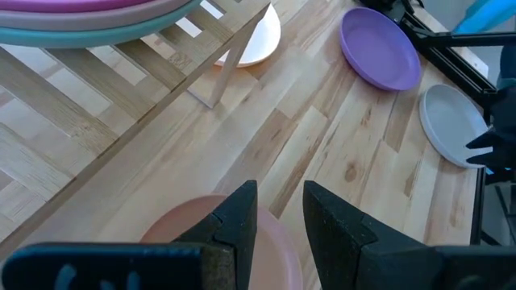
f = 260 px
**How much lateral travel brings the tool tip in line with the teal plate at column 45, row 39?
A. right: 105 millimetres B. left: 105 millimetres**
B. left: 105 millimetres

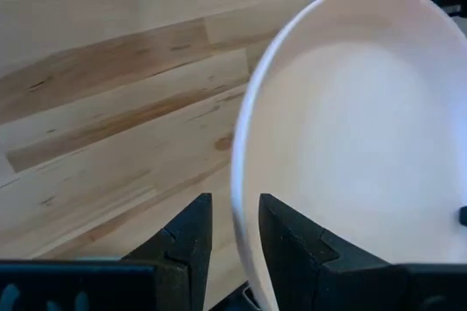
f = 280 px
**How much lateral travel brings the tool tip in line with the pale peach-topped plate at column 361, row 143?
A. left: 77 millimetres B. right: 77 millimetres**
B. right: 77 millimetres

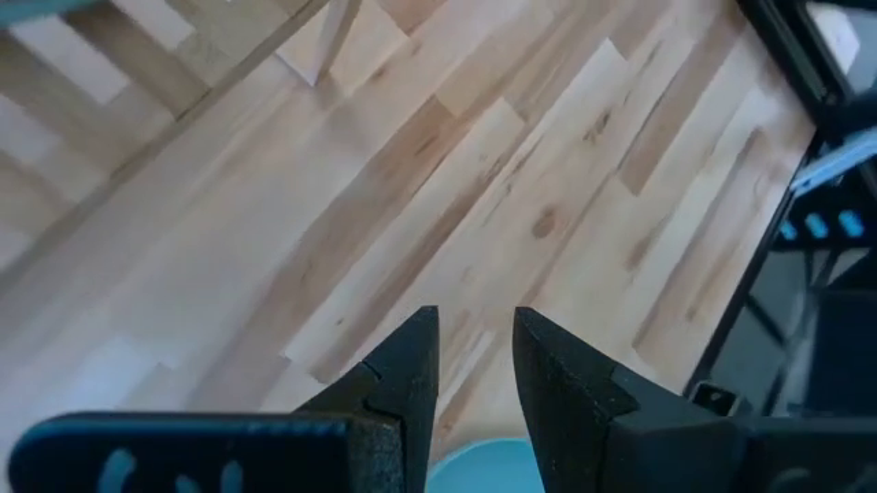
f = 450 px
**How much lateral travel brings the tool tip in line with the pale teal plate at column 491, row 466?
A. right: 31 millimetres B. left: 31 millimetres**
A. right: 31 millimetres

